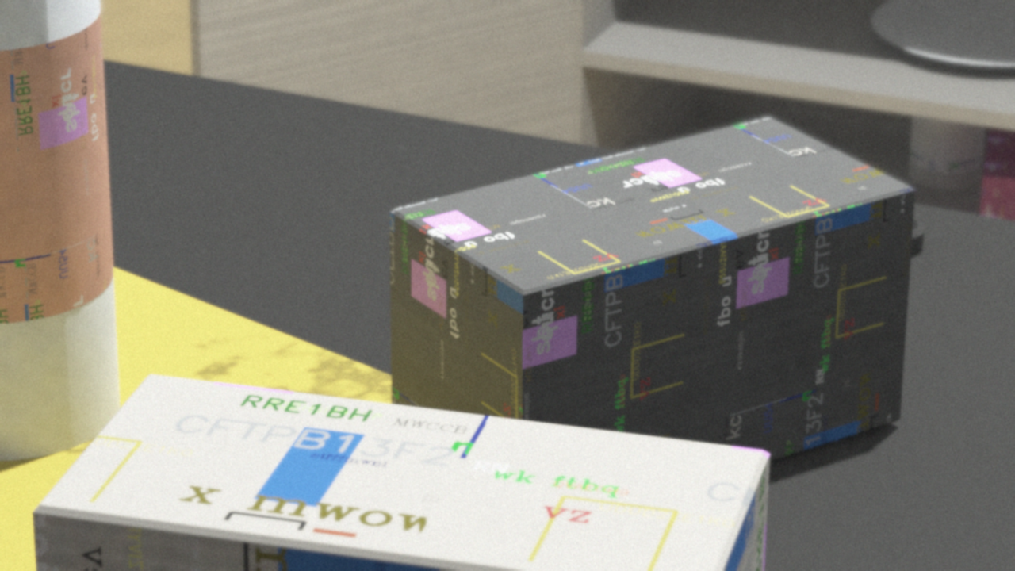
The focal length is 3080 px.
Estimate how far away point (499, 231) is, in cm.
78.5
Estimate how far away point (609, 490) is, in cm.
38.4
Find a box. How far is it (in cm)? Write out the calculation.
Position in the image: (664, 293)
Endpoints: (390, 264), (907, 298)
Apparent size = √((907 − 390)² + (298 − 264)²) = 518 px
Physical size ≈ 14.0 cm
Distance from the camera = focal length × physical size / apparent size = 3080 × 14.0 / 518 = 83.2 cm
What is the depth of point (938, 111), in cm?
239.9
